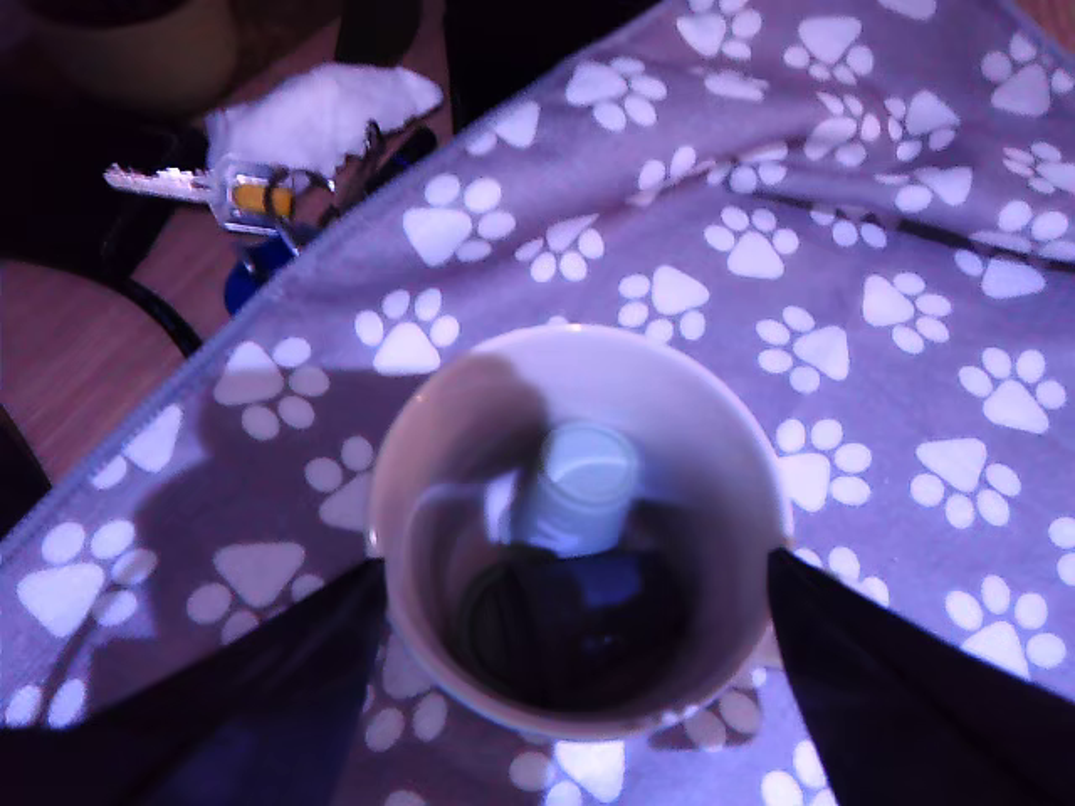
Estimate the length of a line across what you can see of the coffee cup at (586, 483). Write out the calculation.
Physical size: about 8.1 cm
Opposite edges: (530, 732), (621, 331)
Size in the image = sqrt((621 - 530)^2 + (732 - 331)^2) = 411 px
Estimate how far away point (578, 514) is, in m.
0.183
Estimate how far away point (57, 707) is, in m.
0.189
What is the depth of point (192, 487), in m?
0.215
